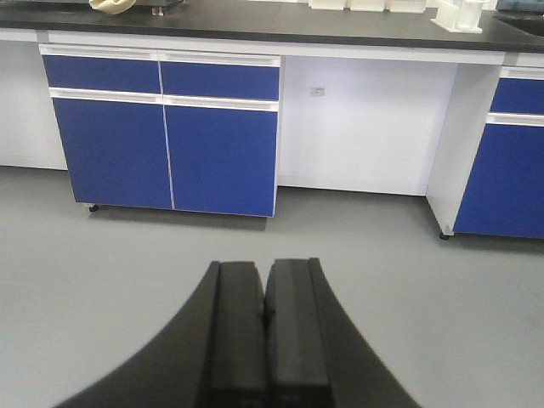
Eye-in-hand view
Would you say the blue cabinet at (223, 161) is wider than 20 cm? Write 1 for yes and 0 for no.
1
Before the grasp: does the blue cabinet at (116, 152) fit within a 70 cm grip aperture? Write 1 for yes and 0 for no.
1
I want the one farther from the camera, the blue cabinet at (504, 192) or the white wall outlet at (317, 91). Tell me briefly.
Looks like the white wall outlet.
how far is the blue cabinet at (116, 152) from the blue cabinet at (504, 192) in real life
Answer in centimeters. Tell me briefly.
It comes to 134.7 cm.
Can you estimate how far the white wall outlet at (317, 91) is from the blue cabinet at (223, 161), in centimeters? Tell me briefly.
50.4 cm or so.
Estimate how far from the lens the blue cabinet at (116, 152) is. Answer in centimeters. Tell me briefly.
It's about 150.0 cm away.
